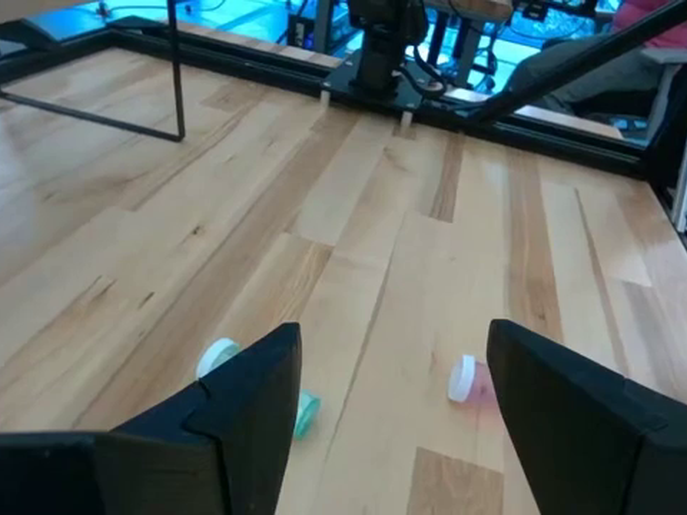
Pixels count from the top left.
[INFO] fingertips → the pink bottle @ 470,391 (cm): 17
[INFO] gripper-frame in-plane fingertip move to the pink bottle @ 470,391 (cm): 6 to the right, 10 down
